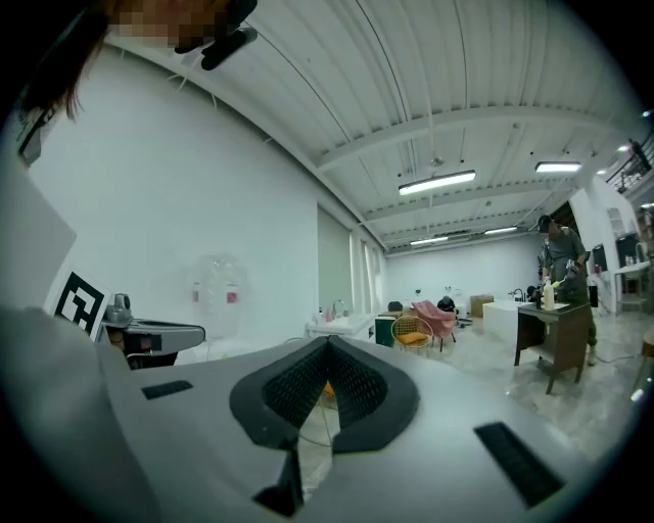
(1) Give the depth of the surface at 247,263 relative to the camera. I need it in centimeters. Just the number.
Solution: 110.7
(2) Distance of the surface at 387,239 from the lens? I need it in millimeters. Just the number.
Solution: 4408
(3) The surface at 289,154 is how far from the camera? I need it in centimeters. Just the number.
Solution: 169.0
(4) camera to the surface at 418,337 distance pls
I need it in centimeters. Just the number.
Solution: 161.4
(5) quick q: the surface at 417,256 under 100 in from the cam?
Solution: No
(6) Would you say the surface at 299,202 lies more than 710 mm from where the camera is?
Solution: Yes
